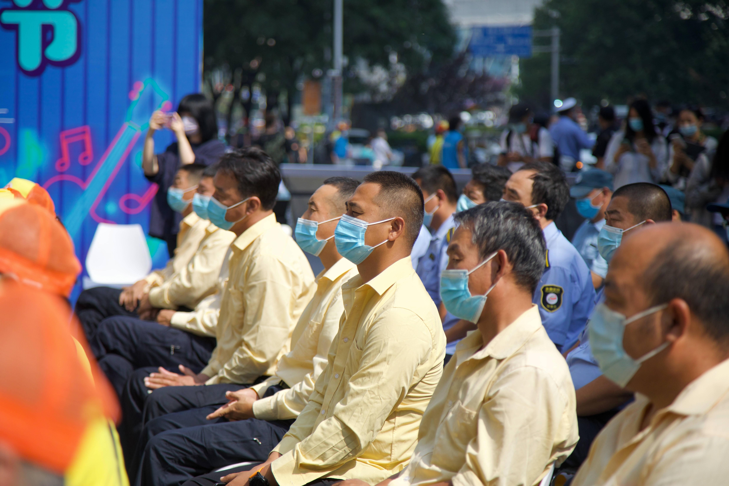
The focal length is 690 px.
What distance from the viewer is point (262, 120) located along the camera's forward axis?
2991 cm

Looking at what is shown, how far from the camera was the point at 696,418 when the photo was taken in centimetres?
147

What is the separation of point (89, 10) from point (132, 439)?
4.51 metres

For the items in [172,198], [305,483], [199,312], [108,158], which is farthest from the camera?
[108,158]

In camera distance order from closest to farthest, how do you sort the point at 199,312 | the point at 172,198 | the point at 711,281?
the point at 711,281 < the point at 199,312 < the point at 172,198

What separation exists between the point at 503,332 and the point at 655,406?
0.58 m

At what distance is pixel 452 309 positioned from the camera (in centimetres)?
234

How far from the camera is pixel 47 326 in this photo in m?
1.17

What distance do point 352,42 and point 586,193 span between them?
63.9ft

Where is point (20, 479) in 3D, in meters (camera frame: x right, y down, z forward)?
(-0.54, 0.37, 1.08)

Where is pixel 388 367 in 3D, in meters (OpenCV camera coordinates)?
(0.08, 0.44, 2.42)

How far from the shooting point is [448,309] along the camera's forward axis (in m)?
2.37

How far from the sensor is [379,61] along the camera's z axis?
77.7 feet

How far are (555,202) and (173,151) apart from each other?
3.60 meters

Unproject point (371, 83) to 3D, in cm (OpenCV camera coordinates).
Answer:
(38, -814, 3512)

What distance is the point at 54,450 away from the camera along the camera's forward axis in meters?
1.11

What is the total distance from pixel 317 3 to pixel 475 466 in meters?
21.7

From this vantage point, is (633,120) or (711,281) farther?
(633,120)

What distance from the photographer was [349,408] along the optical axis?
2420 mm

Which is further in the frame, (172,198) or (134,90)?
(134,90)

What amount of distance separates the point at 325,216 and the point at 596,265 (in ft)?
5.88

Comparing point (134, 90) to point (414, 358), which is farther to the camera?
point (134, 90)

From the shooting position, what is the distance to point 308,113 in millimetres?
17531
